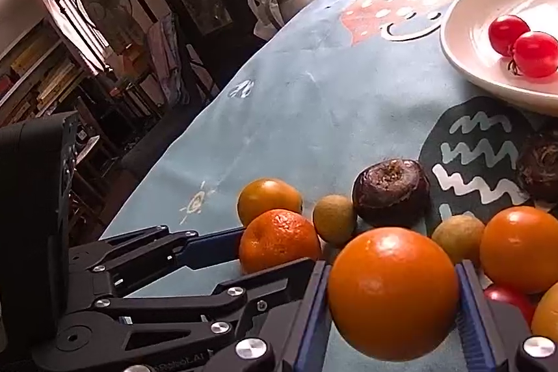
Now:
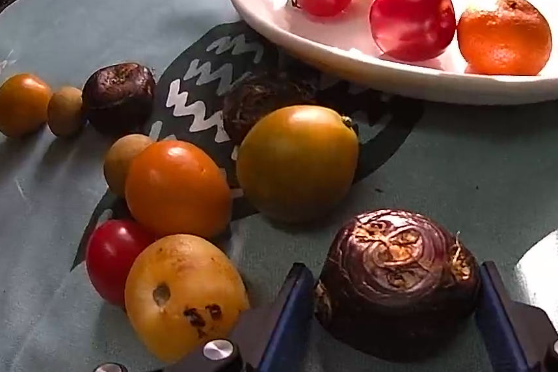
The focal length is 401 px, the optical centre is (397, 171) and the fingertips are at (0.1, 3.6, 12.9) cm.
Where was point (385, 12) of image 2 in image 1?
out of view
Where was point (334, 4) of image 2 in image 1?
[551, 63]
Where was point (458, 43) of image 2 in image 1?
out of view
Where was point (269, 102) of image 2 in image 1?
out of view
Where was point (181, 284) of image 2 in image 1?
out of view
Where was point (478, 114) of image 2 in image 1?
out of view
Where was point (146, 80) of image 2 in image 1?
[418, 171]
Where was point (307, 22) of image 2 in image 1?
[535, 85]
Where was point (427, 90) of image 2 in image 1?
out of view
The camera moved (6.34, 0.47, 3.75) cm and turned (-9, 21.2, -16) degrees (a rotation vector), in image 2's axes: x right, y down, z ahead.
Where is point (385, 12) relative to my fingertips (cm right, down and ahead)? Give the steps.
Same point in image 1: out of view, so can't triangulate
Depth by eye ≈ 16.3 cm
Right of the camera ≈ -0.5 cm
Down from the camera ≈ -6.8 cm
From the fingertips = (right, down, depth) - fingertips = (-0.5, -6.8, 16.3) - (0.1, 3.6, 12.9) = (-0.6, -10.4, 3.4) cm
Would closing now pinch that exact spot? no
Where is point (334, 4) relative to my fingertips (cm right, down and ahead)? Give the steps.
Same point in image 1: (551, 63)
Lens distortion: too large to triangulate
Depth by eye ≈ 20.0 cm
Right of the camera ≈ -3.4 cm
Down from the camera ≈ -9.0 cm
From the fingertips = (right, down, depth) - fingertips = (-3.4, -9.0, 20.0) - (0.1, 3.6, 12.9) = (-3.5, -12.6, 7.1) cm
Would closing now pinch that exact spot? no
